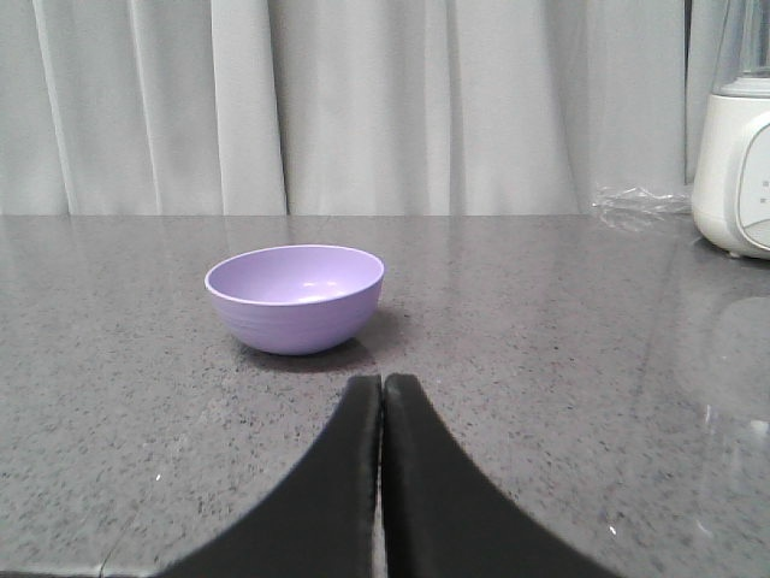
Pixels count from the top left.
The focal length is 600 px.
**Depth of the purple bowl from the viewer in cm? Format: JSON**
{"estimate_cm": 49.3}

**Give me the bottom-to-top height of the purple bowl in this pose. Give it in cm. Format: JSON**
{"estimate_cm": 5.8}

